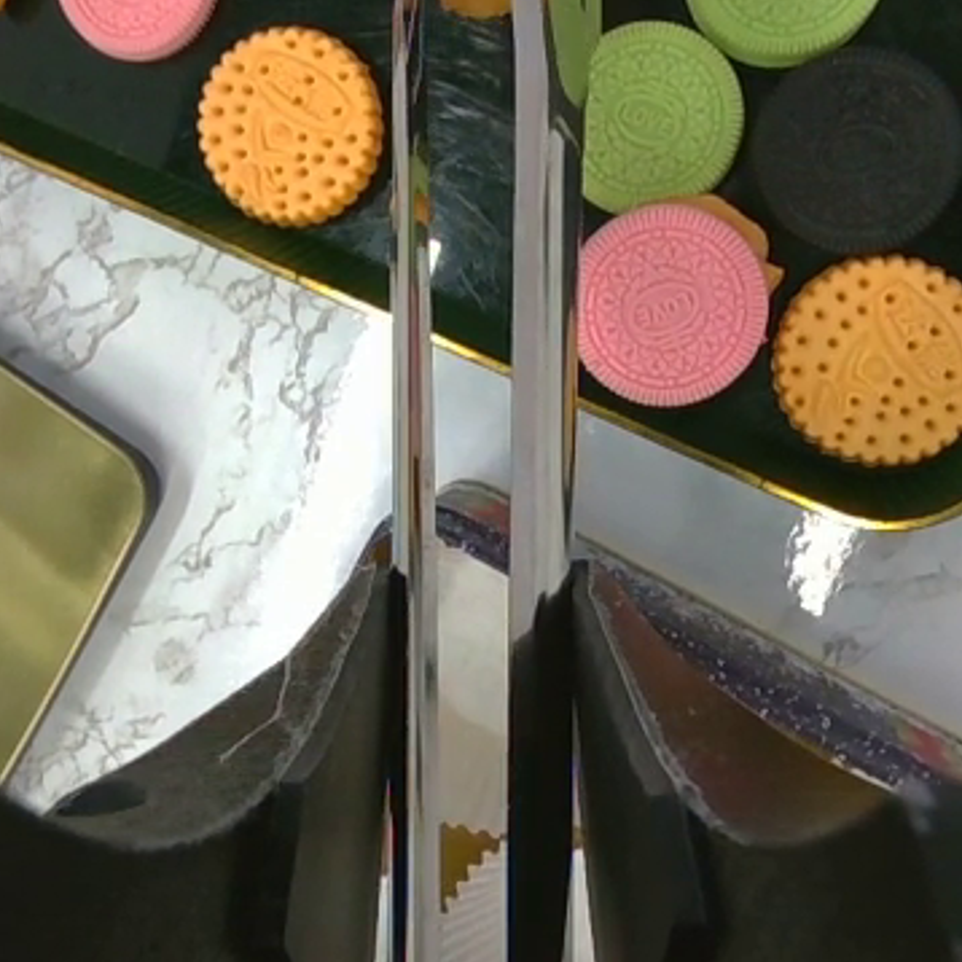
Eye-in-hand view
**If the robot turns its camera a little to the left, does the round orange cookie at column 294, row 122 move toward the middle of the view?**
yes

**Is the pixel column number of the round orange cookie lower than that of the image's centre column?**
yes

